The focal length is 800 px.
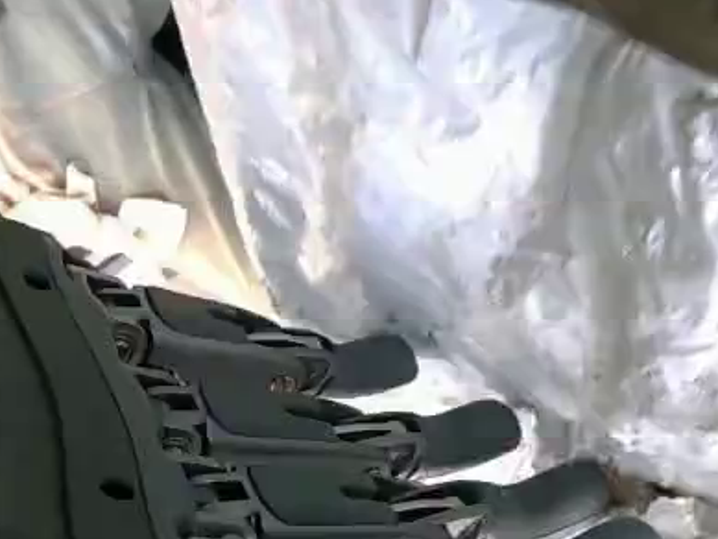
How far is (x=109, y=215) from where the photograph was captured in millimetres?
875

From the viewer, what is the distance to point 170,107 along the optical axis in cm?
82.1

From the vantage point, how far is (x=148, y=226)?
86.6 cm

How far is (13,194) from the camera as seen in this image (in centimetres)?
88.4

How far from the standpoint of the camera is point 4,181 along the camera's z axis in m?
0.882

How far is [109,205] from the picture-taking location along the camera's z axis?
86.9cm

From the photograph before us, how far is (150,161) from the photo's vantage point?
0.839 metres

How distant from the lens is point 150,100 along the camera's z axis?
0.827 meters

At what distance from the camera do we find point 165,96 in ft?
2.698
